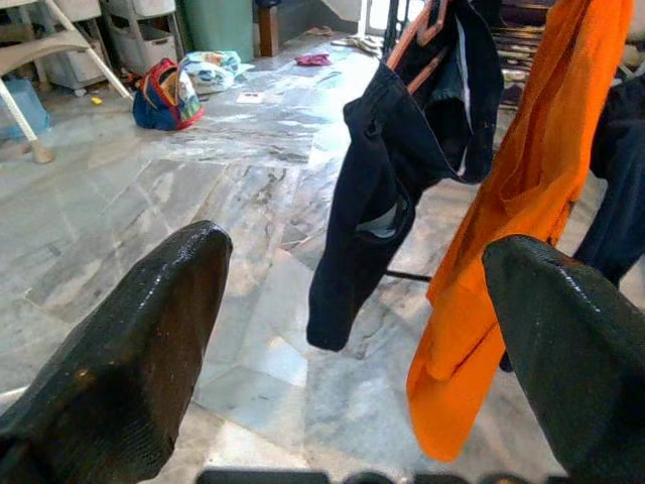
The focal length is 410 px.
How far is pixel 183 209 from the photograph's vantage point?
138.7cm

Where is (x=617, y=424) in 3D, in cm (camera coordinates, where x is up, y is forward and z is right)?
(-2.8, 6.3, 4.5)

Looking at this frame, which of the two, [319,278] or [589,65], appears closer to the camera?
[589,65]

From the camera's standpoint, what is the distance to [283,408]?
0.88 metres

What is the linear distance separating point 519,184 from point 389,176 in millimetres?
177

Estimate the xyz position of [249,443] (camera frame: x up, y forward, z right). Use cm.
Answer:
(-41.0, 82.1, -14.5)

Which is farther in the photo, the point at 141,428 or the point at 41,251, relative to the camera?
the point at 41,251

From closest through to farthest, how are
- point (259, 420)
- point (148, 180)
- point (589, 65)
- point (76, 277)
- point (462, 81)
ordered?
point (589, 65)
point (462, 81)
point (259, 420)
point (76, 277)
point (148, 180)

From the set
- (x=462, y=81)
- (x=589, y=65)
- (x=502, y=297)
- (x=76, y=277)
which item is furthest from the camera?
(x=76, y=277)

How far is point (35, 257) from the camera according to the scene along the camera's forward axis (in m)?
1.20

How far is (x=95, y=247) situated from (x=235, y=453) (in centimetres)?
77.8

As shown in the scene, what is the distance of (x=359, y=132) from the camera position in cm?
35.2

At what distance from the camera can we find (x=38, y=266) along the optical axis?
117.2 cm

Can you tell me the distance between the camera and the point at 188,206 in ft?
4.58

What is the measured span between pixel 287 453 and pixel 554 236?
0.66 metres

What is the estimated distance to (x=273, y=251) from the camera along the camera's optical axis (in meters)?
1.24

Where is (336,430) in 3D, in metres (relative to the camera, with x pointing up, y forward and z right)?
(-0.394, 0.843, 0.029)

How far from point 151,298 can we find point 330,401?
0.89 meters

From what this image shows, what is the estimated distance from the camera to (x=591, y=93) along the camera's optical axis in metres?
0.35

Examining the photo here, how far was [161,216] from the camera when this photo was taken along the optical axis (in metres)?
1.36

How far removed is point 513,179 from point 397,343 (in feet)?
2.05

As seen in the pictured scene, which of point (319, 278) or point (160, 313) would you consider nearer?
point (160, 313)

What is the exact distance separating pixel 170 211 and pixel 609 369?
4.689 feet
